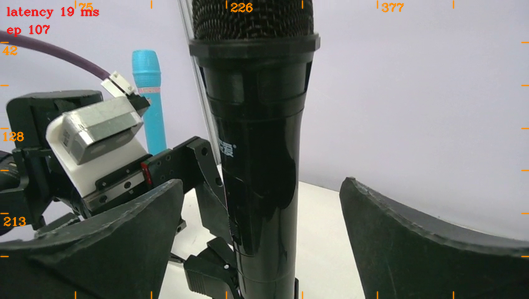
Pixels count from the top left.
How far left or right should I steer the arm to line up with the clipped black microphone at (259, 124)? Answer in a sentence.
My estimate is 1 mm left.

